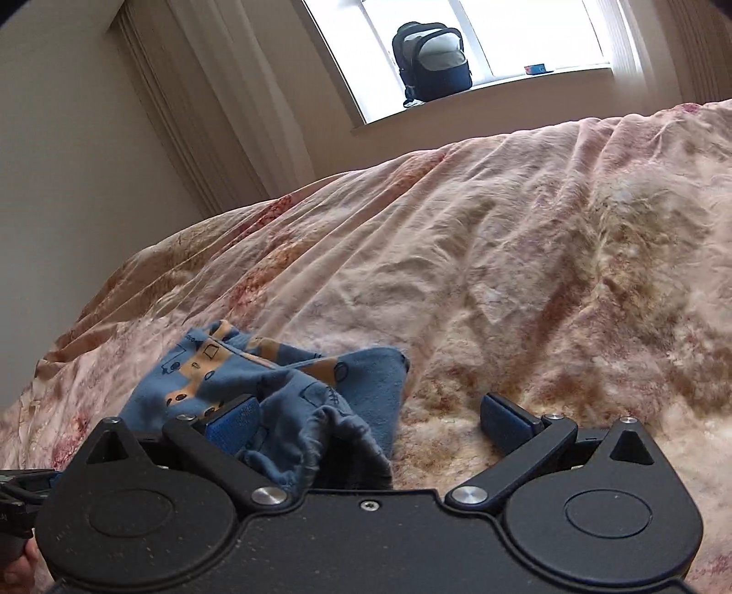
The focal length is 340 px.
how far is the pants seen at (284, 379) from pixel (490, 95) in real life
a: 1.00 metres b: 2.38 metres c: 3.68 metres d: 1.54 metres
d
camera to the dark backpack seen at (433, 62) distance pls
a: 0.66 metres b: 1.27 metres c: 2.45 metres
b
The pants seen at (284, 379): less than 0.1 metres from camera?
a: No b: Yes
a
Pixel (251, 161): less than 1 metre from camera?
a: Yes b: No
b
